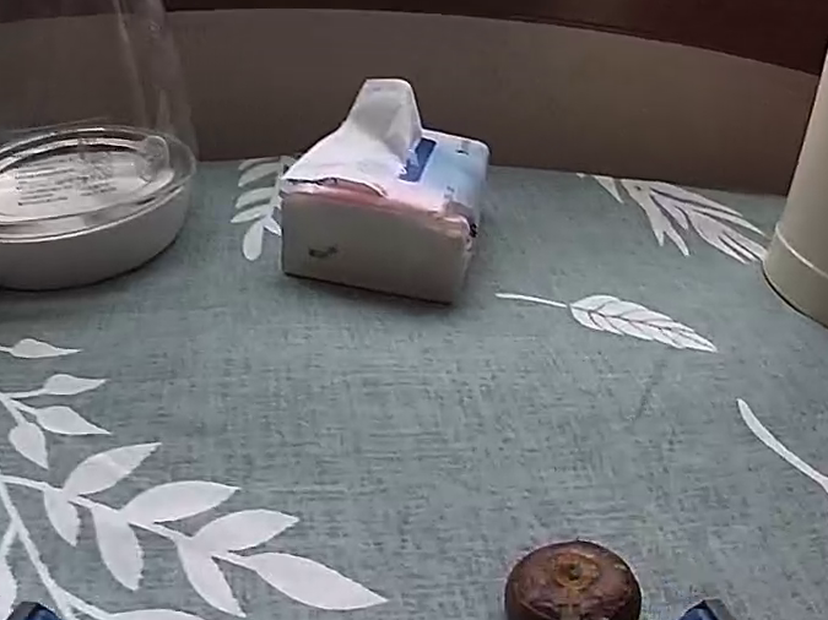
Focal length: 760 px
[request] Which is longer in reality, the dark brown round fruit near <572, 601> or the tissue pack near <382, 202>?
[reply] The tissue pack.
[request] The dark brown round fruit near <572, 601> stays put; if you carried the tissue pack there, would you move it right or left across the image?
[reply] Right.
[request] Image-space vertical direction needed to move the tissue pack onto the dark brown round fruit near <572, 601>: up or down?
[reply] Down.
